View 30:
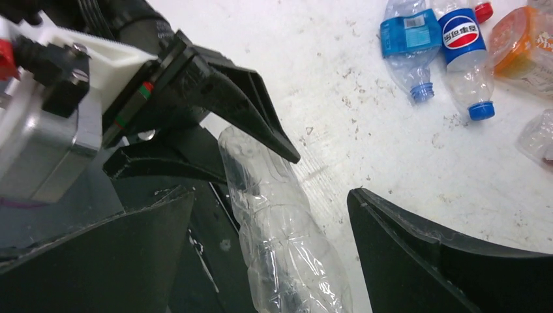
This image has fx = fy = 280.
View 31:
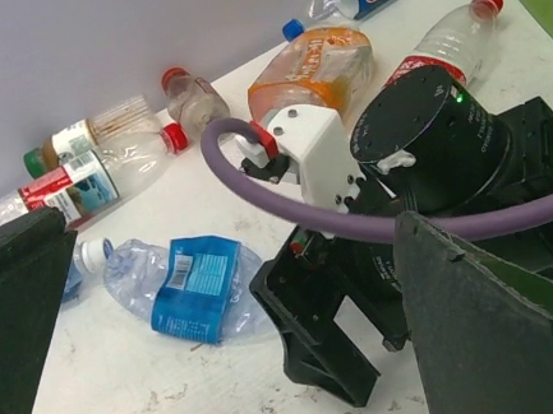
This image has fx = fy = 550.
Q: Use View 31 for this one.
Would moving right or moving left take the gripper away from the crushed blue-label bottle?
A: Right
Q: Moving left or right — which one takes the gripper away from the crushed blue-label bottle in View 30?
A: Left
